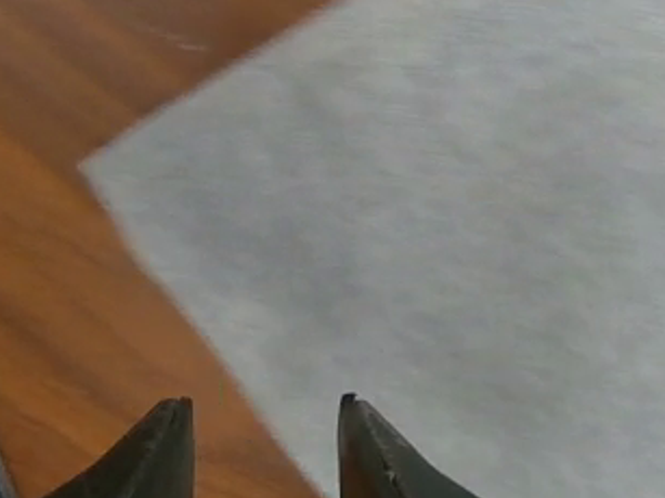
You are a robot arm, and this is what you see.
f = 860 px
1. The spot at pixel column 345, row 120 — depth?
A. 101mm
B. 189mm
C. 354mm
B. 189mm
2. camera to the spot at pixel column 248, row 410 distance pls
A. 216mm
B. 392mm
A. 216mm
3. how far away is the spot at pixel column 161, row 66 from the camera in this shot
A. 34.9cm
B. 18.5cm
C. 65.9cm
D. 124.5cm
B. 18.5cm
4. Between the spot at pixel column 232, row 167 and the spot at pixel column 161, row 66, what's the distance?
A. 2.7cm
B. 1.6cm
A. 2.7cm
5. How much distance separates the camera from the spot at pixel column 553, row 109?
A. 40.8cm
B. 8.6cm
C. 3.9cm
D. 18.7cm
D. 18.7cm
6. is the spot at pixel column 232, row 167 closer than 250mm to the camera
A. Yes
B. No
A. Yes
